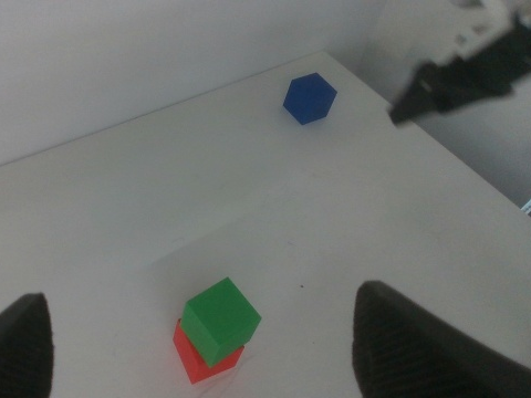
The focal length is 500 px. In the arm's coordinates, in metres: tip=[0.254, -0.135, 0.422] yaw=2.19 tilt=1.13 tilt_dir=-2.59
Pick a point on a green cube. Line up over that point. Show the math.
Green cube: pixel (220, 318)
Where the gripper would land: below the picture
Offset right in the picture ≈ 0.050 m
Offset up in the picture ≈ 0.157 m
Picture right, in the arm's axes = (cos(yaw), sin(yaw)) = (cos(2.19), sin(2.19)) = (-0.580, 0.814)
Picture up, in the arm's axes = (-sin(yaw), cos(yaw)) = (-0.814, -0.580)
Move = offset right × picture right + offset up × picture up = 0.050 × (-0.580, 0.814) + 0.157 × (-0.814, -0.580) = (-0.157, -0.050) m
Goal = tip + move = (0.254, -0.135) + (-0.157, -0.050) = (0.097, -0.185) m
Length of the move = √((-0.157)² + (-0.050)²) = 0.165 m
Lined up already (within 0.02 m)? 0.165 ≥ 0.02, so no
